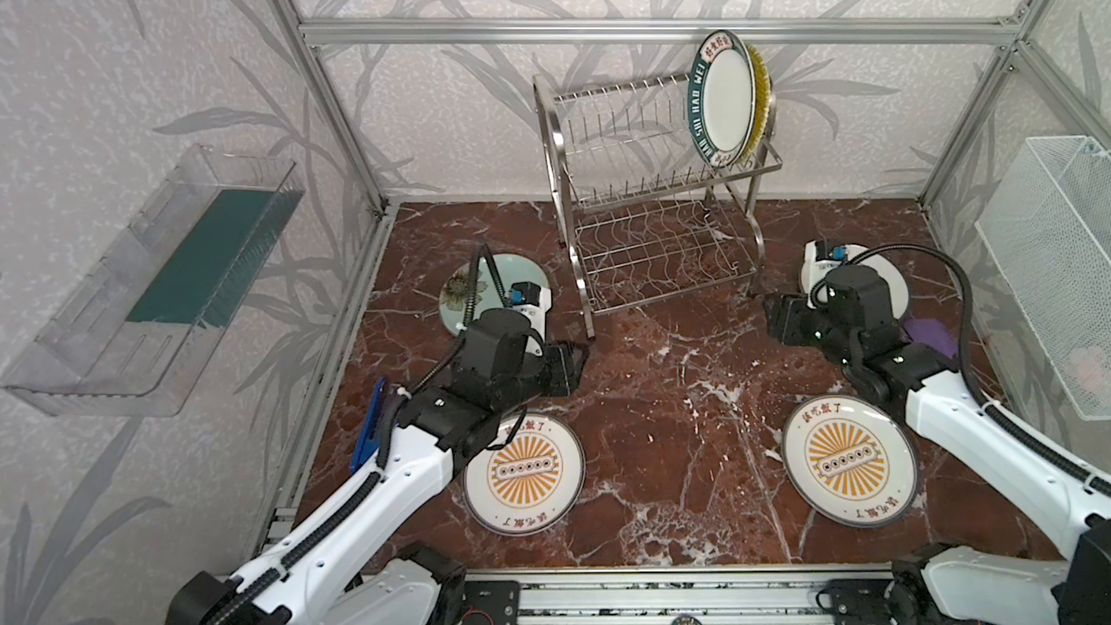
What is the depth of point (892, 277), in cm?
109.0
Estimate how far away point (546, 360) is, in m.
0.723
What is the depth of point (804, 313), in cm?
75.9
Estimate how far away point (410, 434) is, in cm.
54.9
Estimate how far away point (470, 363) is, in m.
0.612
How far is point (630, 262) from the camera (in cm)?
107.0
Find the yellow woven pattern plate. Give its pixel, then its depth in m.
(766, 110), 0.808 m
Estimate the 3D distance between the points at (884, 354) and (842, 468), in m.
0.338
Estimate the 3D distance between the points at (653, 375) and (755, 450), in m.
0.201
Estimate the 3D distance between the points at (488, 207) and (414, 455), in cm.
76.5
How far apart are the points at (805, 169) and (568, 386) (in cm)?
77.4
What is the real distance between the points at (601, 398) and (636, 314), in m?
0.177
